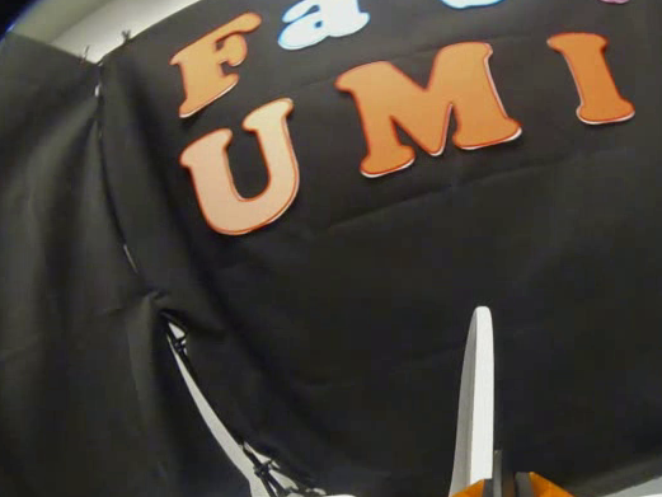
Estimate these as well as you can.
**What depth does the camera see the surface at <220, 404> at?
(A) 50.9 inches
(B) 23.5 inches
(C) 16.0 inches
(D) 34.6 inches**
A

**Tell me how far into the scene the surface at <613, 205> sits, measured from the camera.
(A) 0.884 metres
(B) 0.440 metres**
A

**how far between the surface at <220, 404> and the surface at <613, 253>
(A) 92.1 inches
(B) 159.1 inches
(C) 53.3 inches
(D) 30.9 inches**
C

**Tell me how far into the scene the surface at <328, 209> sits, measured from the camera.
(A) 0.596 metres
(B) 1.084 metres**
B

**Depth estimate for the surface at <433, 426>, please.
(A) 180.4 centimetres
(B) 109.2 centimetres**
B

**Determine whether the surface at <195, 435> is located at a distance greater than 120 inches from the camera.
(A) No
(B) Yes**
A

